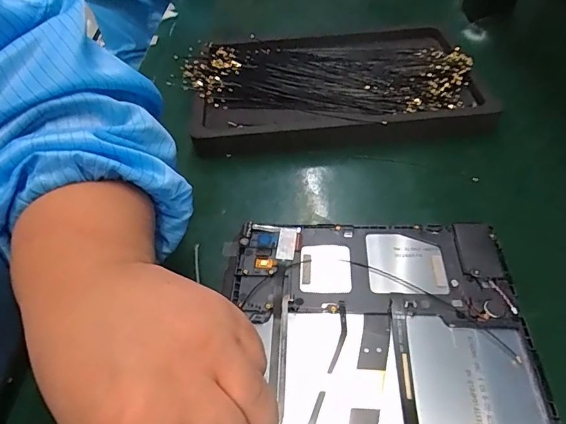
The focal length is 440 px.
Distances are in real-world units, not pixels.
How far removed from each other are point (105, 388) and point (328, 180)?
0.237 m

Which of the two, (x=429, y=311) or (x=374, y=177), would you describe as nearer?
(x=429, y=311)

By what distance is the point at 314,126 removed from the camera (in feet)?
1.141

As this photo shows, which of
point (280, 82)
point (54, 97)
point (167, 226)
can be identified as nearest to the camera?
point (54, 97)

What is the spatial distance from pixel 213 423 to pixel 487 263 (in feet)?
0.543

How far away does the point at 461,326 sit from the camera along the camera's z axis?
0.219 metres

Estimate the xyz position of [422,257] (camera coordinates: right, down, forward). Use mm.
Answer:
(79, 25, 248)

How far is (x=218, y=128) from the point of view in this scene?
35.5 centimetres

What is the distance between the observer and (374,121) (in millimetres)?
343

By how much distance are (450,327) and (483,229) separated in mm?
67

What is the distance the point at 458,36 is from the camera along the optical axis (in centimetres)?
43.8

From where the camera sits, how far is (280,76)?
0.393 meters

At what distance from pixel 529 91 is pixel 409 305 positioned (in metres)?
0.274

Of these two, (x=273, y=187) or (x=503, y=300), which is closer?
(x=503, y=300)

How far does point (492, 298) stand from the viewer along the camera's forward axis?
0.226 metres

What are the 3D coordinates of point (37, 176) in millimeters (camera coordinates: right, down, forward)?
(-111, -16, 196)

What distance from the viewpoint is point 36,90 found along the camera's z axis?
0.676ft

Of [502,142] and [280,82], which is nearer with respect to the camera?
[502,142]

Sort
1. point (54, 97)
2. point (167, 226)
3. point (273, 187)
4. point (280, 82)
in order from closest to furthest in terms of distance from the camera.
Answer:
point (54, 97)
point (167, 226)
point (273, 187)
point (280, 82)

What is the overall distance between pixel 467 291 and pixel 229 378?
0.134m

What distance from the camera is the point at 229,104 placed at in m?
0.379

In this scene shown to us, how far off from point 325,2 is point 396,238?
50.0 centimetres

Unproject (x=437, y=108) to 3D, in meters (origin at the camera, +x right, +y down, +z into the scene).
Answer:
(0.121, -0.081, 0.344)
